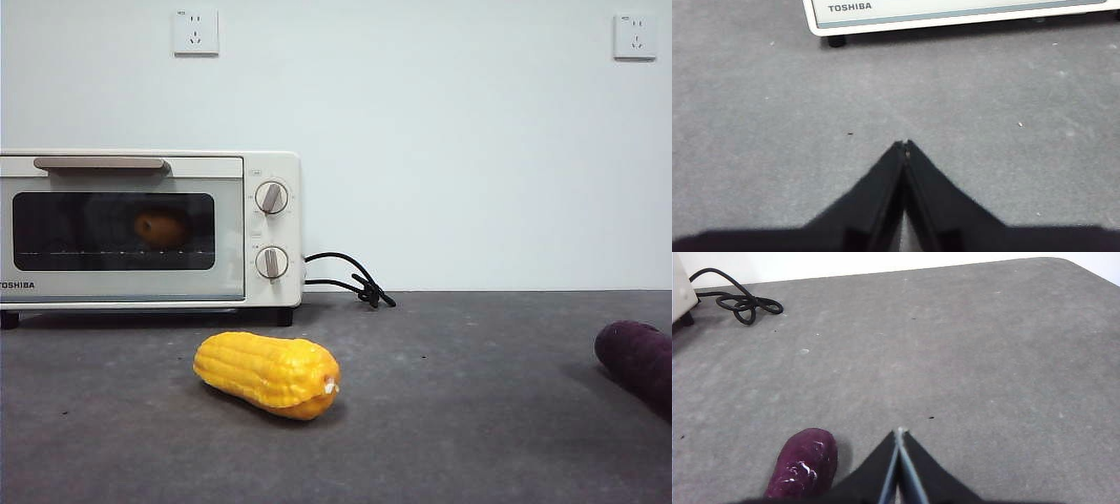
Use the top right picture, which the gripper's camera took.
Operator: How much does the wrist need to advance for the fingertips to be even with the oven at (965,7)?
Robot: 27.6 cm
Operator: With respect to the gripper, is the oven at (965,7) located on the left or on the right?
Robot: right
